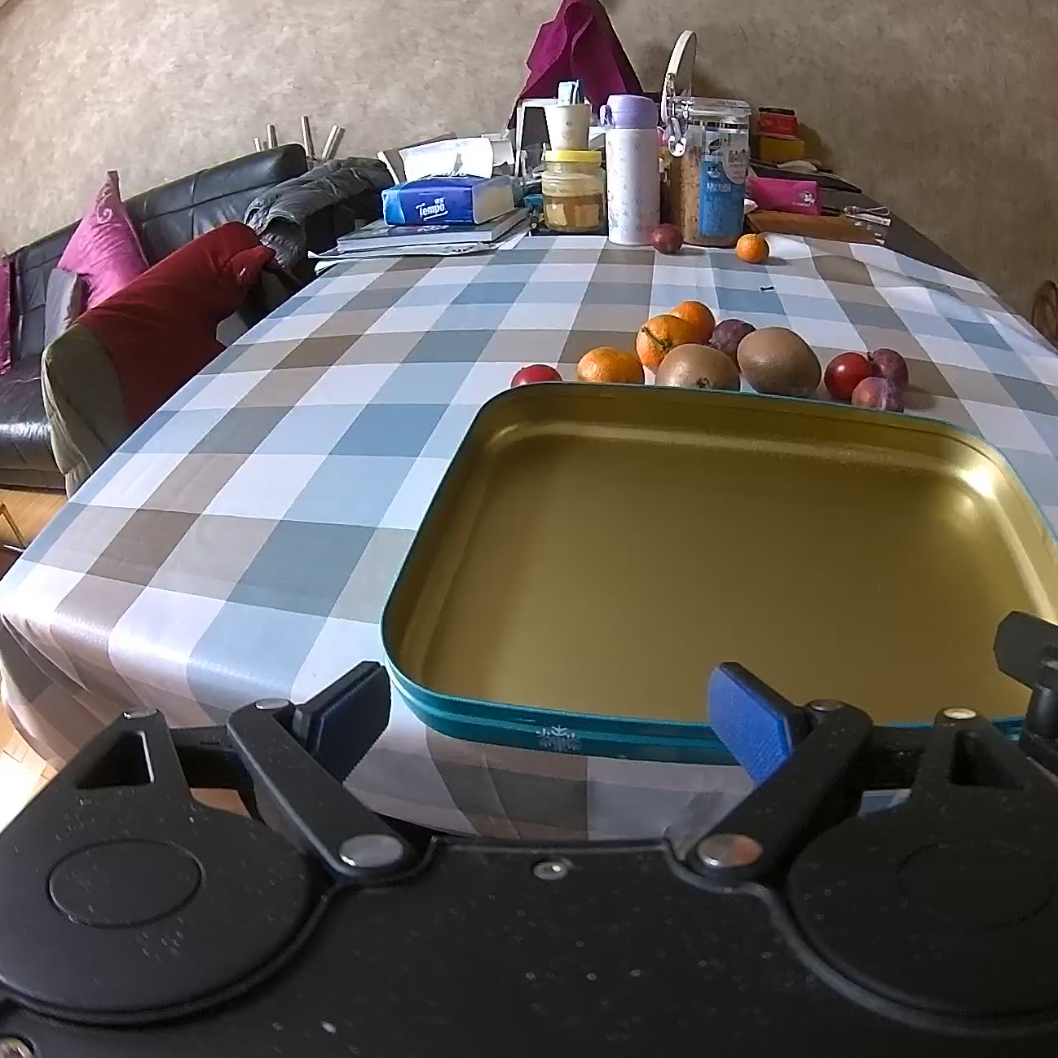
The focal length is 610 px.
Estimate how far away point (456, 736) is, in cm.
20.8
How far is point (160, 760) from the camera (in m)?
0.071
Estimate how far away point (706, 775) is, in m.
0.206
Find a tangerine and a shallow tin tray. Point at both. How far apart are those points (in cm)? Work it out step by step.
Tangerine: pixel (605, 364), depth ≈ 36.7 cm
Shallow tin tray: pixel (610, 540), depth ≈ 29.4 cm
Difference in the image plane ≈ 10.8 cm
Depth difference = 36.7 - 29.4 = 7.3 cm
Straight-line distance = sqrt(difference in the image plane^2 + depth difference^2) = sqrt(10.8^2 + 7.3^2) = 13.0 cm
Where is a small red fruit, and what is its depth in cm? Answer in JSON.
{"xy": [849, 368], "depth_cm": 37.0}
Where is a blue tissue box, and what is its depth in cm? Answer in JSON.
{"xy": [451, 199], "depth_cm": 72.0}
